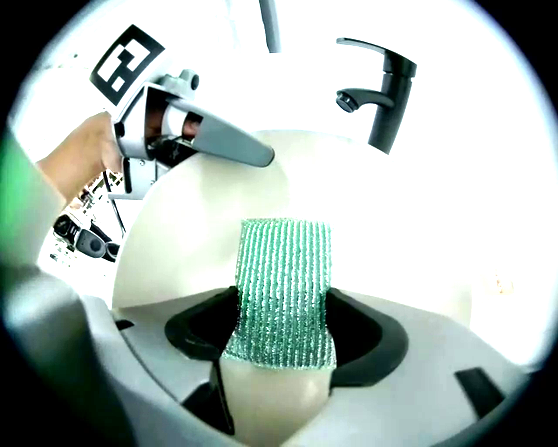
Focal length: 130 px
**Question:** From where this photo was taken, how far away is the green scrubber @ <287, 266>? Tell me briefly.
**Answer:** About 0.091 m.

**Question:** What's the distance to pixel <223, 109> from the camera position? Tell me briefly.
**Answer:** 0.315 m, roughly.

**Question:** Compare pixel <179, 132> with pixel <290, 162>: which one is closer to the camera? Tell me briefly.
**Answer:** pixel <179, 132>

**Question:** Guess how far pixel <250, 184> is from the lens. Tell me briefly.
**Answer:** 0.157 m from the camera.

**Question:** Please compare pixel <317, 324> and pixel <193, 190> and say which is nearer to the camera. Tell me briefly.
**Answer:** That would be pixel <317, 324>.

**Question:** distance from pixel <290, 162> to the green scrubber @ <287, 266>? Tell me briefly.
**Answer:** About 0.131 m apart.

